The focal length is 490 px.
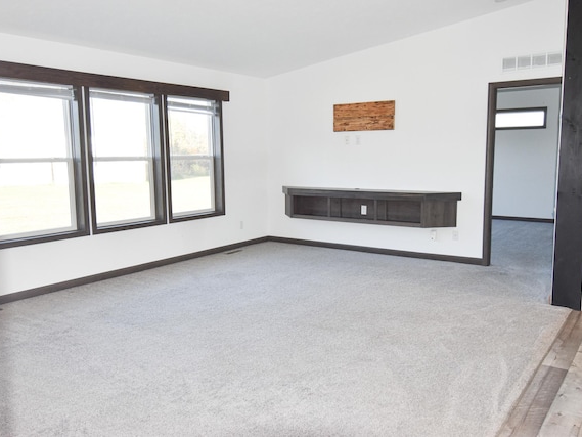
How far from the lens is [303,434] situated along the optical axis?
2333 mm

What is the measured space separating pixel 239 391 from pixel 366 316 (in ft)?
4.97

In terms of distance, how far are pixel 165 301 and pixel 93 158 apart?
1735 millimetres

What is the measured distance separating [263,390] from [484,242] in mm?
3817

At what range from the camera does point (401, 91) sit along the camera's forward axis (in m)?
6.05

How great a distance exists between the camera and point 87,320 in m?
4.00

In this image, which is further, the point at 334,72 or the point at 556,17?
the point at 334,72

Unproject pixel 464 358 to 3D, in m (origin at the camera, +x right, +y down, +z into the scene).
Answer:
(1.12, 0.90, 3.14)

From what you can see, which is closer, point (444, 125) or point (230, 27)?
point (230, 27)

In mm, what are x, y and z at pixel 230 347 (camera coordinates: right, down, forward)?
(-415, 887, 3392)

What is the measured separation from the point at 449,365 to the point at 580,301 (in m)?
1.74

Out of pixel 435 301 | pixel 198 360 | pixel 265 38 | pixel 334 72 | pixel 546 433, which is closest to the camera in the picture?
pixel 546 433

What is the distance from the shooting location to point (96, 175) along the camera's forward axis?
5.16 m

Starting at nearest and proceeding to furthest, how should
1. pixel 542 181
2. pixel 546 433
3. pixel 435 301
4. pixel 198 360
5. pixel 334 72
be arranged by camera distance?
1. pixel 546 433
2. pixel 198 360
3. pixel 435 301
4. pixel 334 72
5. pixel 542 181

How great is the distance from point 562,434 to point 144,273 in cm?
433

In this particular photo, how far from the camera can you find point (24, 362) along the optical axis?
3.21 meters

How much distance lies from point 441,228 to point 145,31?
12.9 ft

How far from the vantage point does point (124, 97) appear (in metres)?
5.36

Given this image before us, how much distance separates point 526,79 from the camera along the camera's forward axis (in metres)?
5.26

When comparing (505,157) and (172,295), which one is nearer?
(172,295)

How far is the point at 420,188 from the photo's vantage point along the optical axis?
19.8 feet

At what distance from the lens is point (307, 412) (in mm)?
2532

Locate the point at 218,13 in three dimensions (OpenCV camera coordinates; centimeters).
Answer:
(-66, -186, 447)
